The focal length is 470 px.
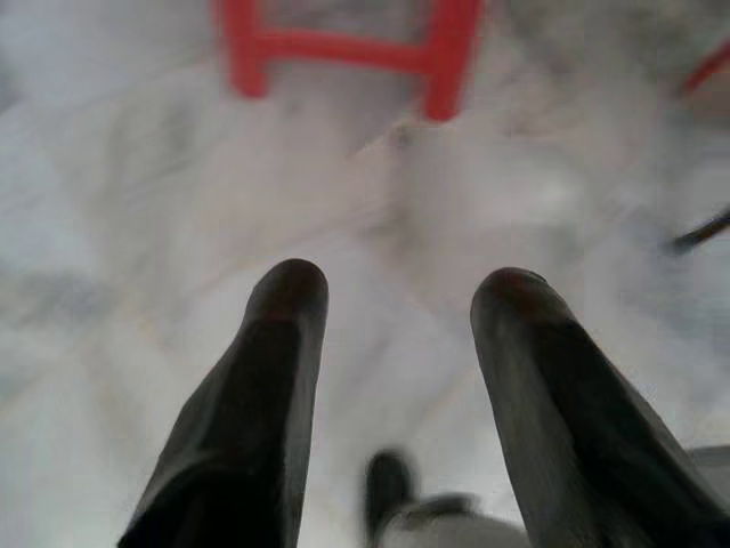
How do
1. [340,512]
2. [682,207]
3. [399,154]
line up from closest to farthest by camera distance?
[340,512]
[399,154]
[682,207]

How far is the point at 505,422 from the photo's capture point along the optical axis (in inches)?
3.38

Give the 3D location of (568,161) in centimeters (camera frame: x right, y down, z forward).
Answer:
(33.0, -18.3, 76.7)

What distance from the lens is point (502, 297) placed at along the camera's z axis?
0.092 m

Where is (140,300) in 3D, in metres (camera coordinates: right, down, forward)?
(-0.307, 0.039, 0.623)

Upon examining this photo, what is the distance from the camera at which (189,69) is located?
0.769m

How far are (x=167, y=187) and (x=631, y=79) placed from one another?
2.587ft

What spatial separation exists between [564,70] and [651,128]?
0.181m

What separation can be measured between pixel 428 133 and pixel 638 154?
0.374 m

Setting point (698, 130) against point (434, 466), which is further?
point (698, 130)

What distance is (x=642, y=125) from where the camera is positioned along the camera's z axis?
2.602 ft

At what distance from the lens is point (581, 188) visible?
760 millimetres

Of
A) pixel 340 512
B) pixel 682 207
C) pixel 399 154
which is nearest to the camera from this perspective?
pixel 340 512

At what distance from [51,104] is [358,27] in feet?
1.707

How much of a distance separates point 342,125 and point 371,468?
0.488 m

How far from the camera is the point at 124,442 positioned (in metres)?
0.591

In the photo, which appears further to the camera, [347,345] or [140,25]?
[140,25]

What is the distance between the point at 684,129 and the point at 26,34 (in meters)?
1.139

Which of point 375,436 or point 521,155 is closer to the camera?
point 375,436

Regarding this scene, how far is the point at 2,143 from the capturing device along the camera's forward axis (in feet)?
2.398

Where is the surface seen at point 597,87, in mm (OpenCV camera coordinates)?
(392, -317, 795)

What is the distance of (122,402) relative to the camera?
0.599 meters

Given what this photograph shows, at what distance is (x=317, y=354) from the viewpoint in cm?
9.8
